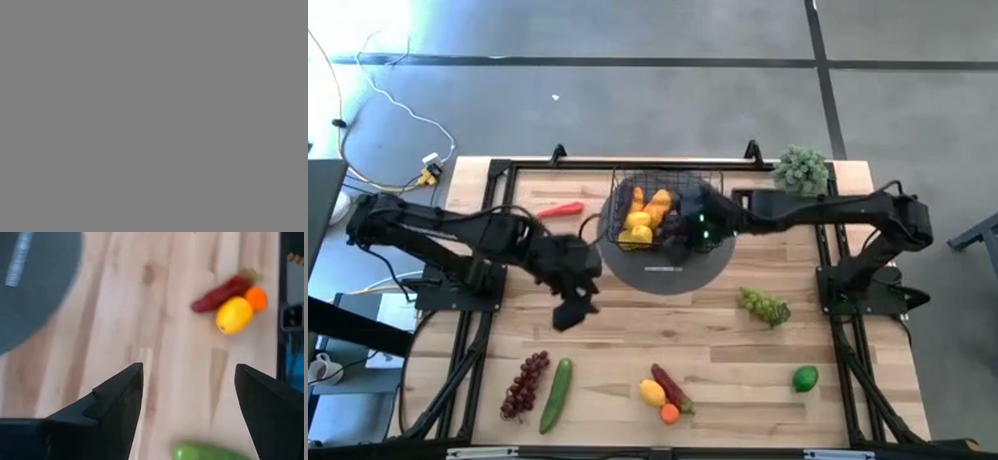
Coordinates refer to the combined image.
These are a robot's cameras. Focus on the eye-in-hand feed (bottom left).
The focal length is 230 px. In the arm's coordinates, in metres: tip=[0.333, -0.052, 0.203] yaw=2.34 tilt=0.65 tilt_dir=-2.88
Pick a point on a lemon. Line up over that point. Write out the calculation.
Lemon: pixel (234, 314)
Spot straight below the gripper: (126, 379)
Offset right in the image ≈ 0.148 m
Offset up in the image ≈ 0.094 m
Image right, in the arm's axes = (cos(yaw), sin(yaw)) = (cos(2.34), sin(2.34)) = (-0.696, 0.718)
Image up, in the arm's axes = (-sin(yaw), cos(yaw)) = (-0.718, -0.696)
Move = offset right × image right + offset up × image up = 0.148 × (-0.696, 0.718) + 0.094 × (-0.718, -0.696) = (-0.170, 0.041) m
Goal = tip + move = (0.333, -0.052) + (-0.170, 0.041) = (0.163, -0.011) m
Distance to move = √((-0.170)² + 0.041²) = 0.175 m
Already lined up (within 0.02 m)? 0.175 ≥ 0.02, so no
